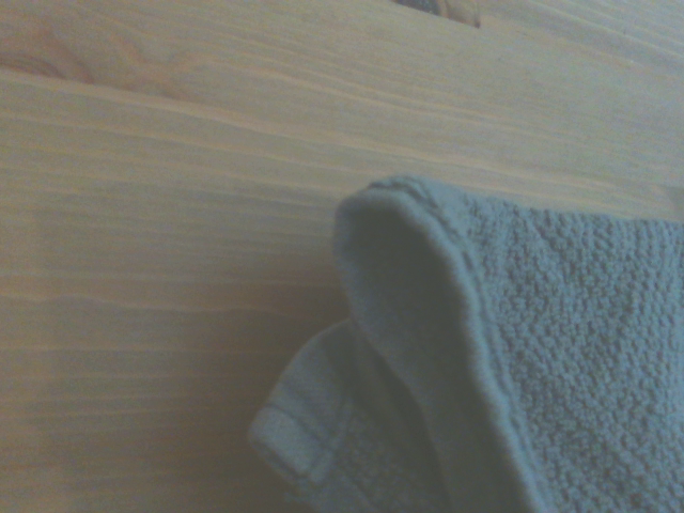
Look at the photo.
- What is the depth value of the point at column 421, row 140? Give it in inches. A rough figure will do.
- 8 inches
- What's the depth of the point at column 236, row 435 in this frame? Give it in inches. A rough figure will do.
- 6 inches
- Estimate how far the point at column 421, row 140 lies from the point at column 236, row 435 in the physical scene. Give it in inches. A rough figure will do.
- 4 inches
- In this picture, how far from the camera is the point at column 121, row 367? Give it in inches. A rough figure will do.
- 6 inches
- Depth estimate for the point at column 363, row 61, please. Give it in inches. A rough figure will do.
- 8 inches
